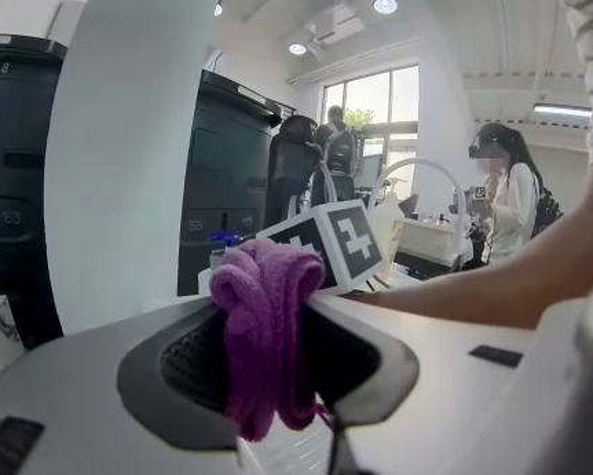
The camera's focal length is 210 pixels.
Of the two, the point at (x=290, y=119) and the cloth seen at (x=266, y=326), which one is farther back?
point at (x=290, y=119)

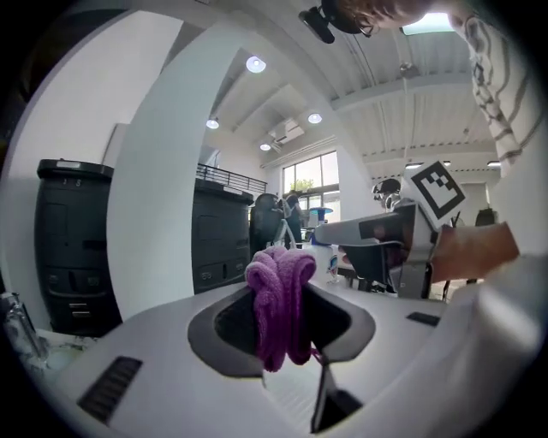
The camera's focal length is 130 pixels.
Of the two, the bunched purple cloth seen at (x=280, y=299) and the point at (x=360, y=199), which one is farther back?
point at (x=360, y=199)

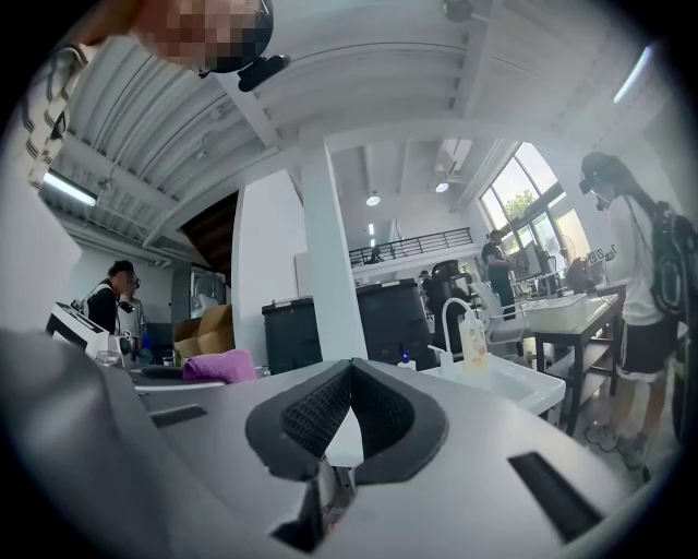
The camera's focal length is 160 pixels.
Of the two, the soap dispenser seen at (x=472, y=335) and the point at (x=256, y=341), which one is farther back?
point at (x=256, y=341)

